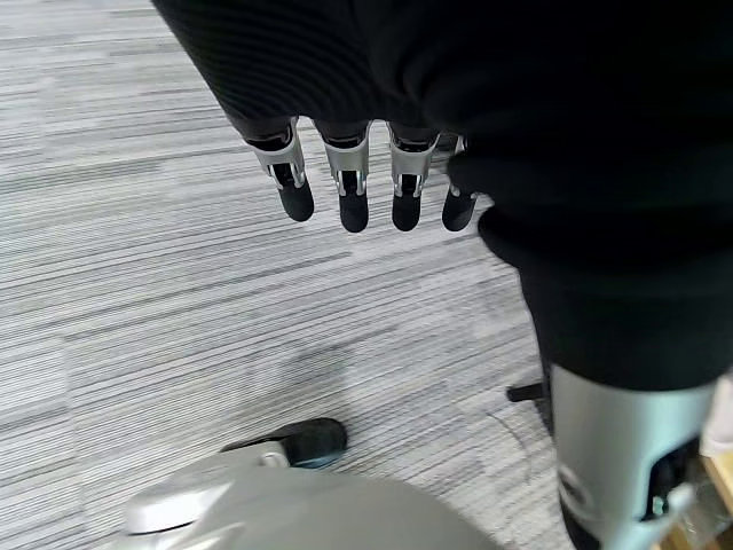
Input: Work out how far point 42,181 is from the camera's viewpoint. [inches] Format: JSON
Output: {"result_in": 22.6}
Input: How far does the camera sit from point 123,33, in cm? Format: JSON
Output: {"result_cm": 72.7}
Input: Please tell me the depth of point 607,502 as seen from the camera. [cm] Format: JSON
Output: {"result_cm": 7.3}
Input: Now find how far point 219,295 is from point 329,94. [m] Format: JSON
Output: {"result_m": 0.541}
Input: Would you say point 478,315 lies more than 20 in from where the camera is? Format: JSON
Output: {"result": true}
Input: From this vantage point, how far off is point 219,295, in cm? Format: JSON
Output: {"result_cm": 56.5}
